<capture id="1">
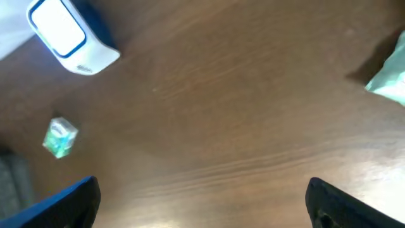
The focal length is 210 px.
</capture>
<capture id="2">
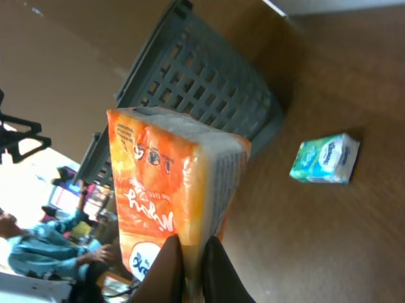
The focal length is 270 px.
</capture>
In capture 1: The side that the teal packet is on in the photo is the left.
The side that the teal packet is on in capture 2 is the right.
